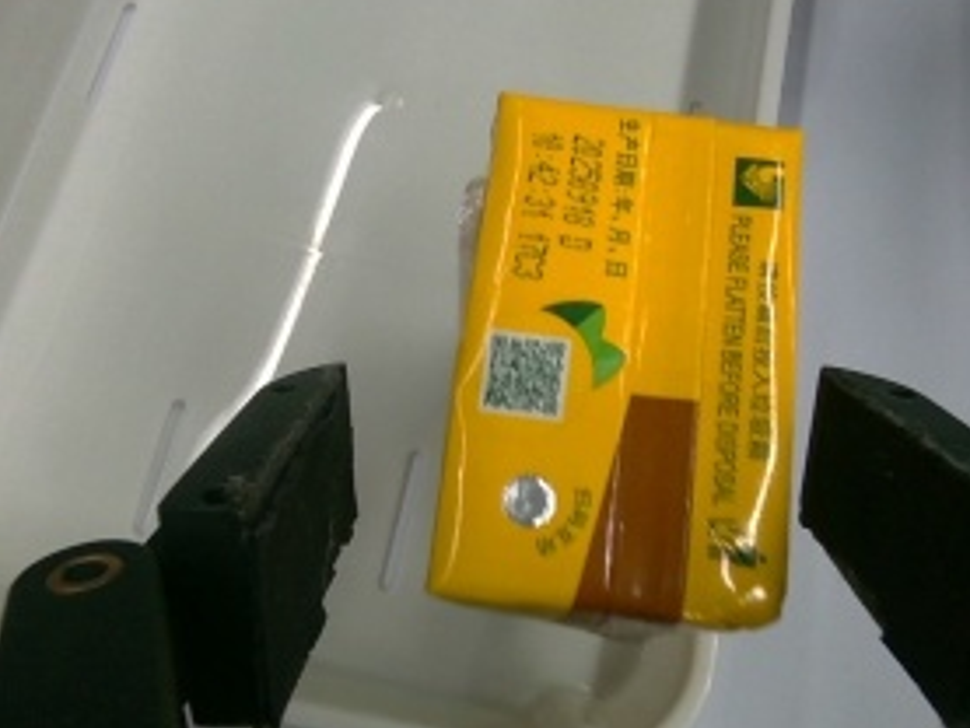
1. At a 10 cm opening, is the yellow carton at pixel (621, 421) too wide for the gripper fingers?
no
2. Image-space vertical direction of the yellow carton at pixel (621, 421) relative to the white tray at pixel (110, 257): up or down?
down
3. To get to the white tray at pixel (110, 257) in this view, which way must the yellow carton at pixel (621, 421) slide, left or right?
left
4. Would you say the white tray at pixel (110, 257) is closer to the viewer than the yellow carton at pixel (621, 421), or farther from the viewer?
farther
